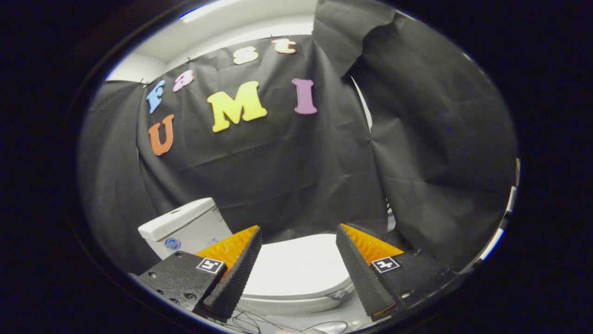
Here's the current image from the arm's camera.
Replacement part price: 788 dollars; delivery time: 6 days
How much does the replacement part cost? 788 dollars
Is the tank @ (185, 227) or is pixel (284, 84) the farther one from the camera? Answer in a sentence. Given the tank @ (185, 227) and pixel (284, 84), the farther one from the lens is pixel (284, 84).
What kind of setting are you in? I'm in an indoor space closed off with black sheeting.
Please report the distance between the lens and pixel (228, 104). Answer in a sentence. The distance between the lens and pixel (228, 104) is 839 mm.
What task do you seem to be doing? Possibly handling a toilet lid or seat
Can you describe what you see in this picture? A fisheye view shows my two gripper fingers in front of what looks like a white toilet, with colourful letters on black sheeting behind it.
